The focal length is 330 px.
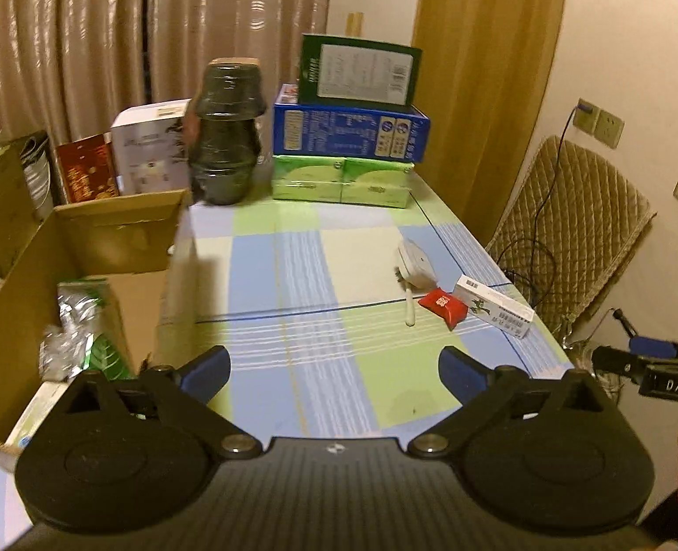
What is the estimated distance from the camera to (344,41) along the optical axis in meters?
0.426

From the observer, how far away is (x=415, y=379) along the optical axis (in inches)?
14.23

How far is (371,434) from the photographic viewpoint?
0.305m

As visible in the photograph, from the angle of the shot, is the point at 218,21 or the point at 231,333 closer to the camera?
the point at 231,333

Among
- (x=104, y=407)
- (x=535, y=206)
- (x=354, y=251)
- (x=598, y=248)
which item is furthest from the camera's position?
(x=535, y=206)

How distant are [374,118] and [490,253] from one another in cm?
71.6

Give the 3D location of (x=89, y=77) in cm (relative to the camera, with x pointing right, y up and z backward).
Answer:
(-112.7, 88.9, -94.7)

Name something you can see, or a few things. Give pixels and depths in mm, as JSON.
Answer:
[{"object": "dark wrapped jar", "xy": [227, 135], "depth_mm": 493}, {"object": "open cardboard box", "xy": [100, 235], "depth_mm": 367}, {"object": "long white box", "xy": [495, 306], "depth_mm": 419}, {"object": "checked tablecloth", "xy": [297, 271], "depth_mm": 475}, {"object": "handle", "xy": [412, 271], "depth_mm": 437}, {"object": "small red packet", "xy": [442, 303], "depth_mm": 429}]

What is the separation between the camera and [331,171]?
1.892ft

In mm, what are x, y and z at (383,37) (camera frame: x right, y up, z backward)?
(123, 649, -720)

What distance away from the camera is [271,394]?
1.077 ft

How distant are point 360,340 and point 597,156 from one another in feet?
2.635

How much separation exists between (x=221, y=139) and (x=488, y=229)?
969mm

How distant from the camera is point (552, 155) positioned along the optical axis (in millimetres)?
757

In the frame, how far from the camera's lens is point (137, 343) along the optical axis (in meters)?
0.342

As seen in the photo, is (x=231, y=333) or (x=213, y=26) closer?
(x=231, y=333)

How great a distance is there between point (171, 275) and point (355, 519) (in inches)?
10.60

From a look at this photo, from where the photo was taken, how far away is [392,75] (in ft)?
1.550
